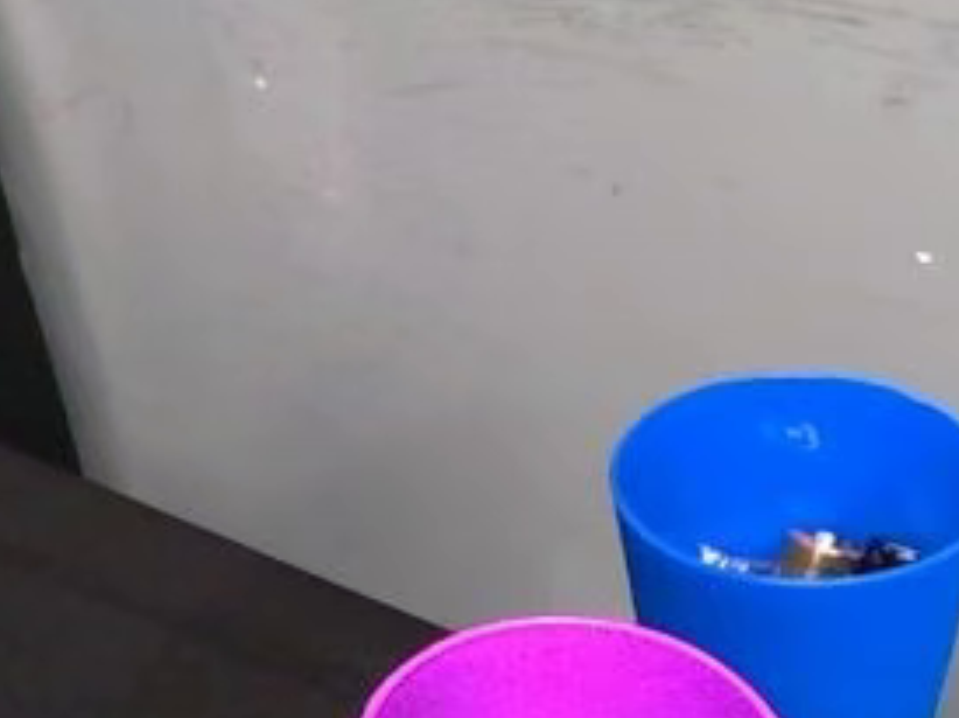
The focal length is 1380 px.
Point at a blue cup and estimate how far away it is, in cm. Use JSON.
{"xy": [740, 460], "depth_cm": 25.8}
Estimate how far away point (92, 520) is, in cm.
54.6
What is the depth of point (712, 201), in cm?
65.1
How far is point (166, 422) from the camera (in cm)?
105.2
